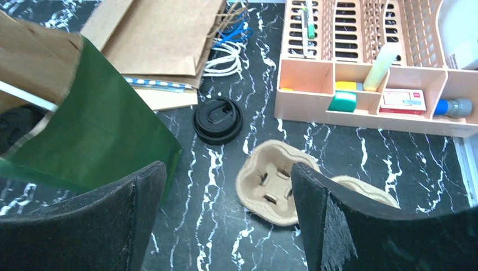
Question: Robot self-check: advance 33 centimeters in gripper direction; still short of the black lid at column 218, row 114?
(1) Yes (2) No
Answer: 2

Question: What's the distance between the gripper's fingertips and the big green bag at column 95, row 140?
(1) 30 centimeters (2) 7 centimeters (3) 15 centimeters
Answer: 3

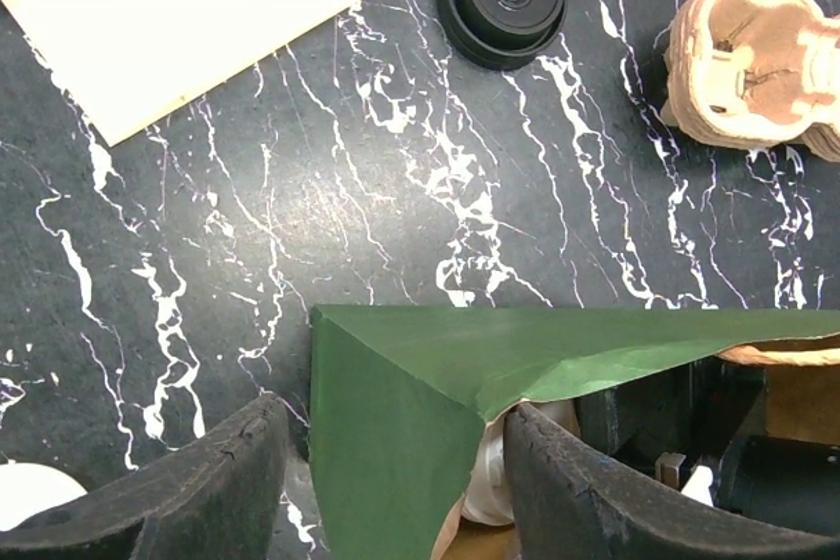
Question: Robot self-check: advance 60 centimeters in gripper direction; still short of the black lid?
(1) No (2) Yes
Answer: 1

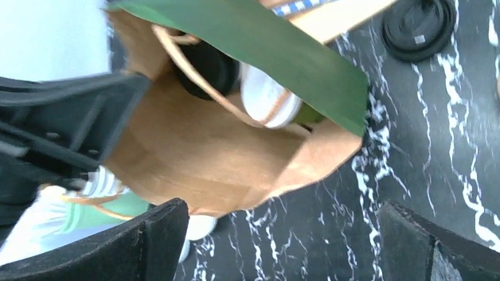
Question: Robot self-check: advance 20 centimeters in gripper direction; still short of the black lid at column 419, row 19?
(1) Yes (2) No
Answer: 1

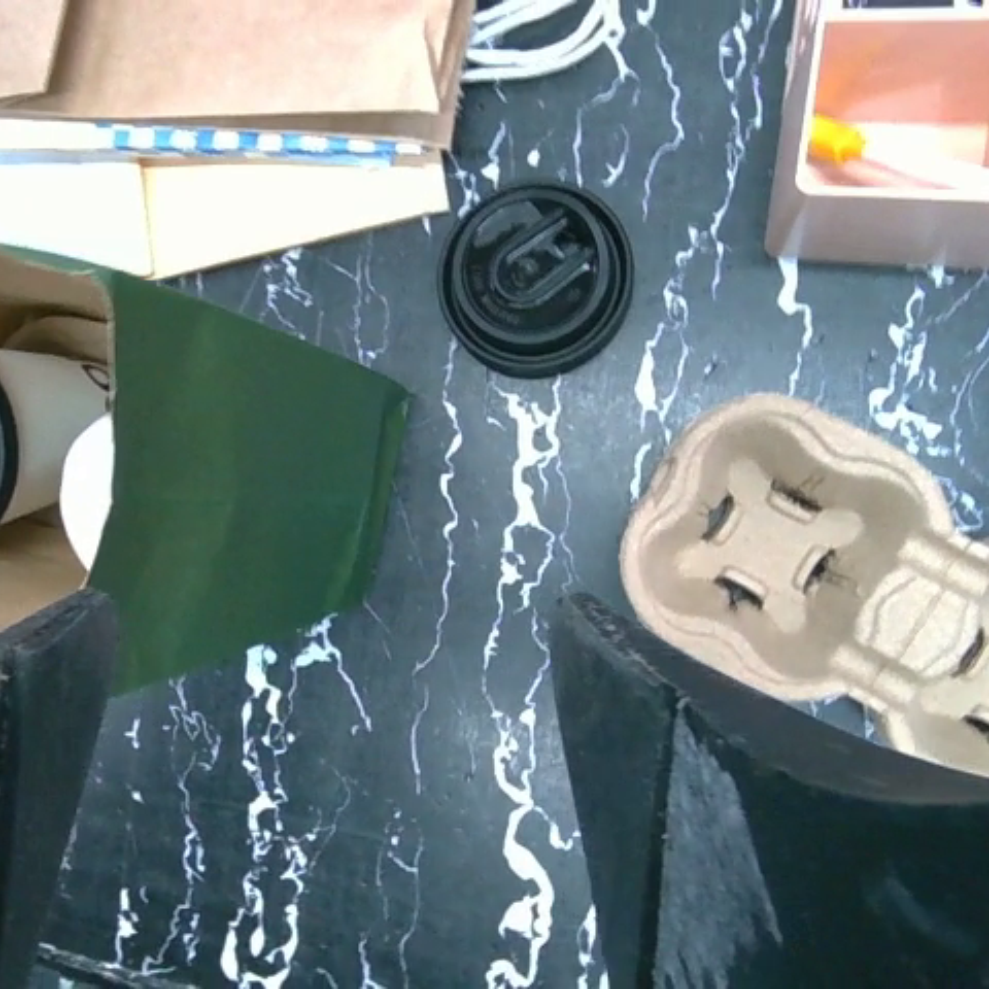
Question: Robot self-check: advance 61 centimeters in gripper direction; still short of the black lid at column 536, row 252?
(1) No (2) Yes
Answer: 1

